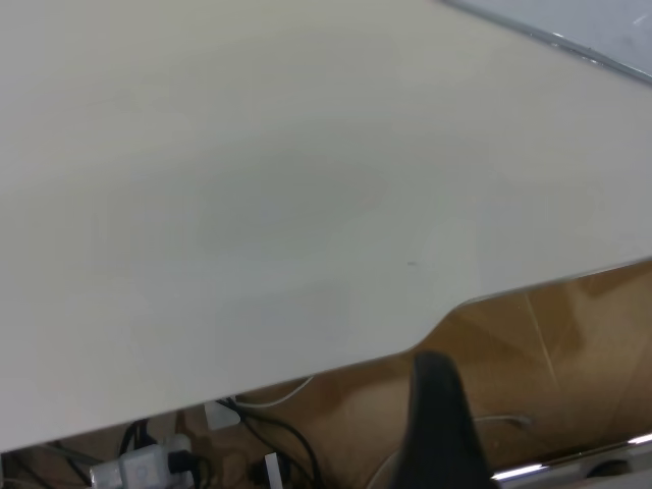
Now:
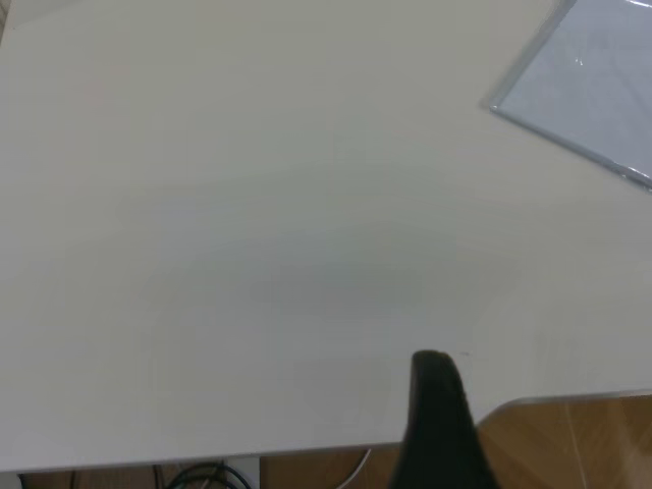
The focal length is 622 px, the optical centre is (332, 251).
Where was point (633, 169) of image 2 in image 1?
[561, 36]
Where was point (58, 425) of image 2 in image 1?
[1, 404]
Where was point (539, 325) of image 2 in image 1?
[483, 221]
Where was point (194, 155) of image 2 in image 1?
[86, 85]
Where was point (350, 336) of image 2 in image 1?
[293, 263]
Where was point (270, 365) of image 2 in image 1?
[214, 306]
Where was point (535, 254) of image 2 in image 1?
[472, 146]
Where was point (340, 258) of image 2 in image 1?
[270, 181]
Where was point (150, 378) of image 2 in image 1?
[88, 340]
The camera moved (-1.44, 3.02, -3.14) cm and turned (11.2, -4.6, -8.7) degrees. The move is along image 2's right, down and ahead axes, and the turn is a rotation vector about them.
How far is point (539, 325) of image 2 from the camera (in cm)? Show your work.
Match in image 1: (483, 221)
Lens distortion: small
With the camera's turn undone = (483, 221) rotated by (-11.2, 4.6, 8.7) degrees = (533, 372)
Disparity in y = 372 - 325 = 47 px
Pixels from centre = 372 - 251 = 121 px
Depth = (focal length · move down - pixels from centre · move ahead) / disparity = (622 · 3.02 - 121 · (-3.14)) / 47 = (1878.44 - (-379.94)) / 47 = 2258.38 / 47 = 48.1 cm
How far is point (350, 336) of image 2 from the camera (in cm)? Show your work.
Match in image 1: (293, 263)
Lens distortion: small
With the camera's turn undone = (293, 263) rotated by (-11.2, 4.6, 8.7) degrees = (332, 384)
Disparity in y = 384 - 336 = 48 px
Pixels from centre = 384 - 251 = 133 px
Depth = (focal length · move down - pixels from centre · move ahead) / disparity = (622 · 3.02 - 133 · (-3.14)) / 48 = (1878.44 - (-417.62)) / 48 = 2296.06 / 48 = 47.8 cm
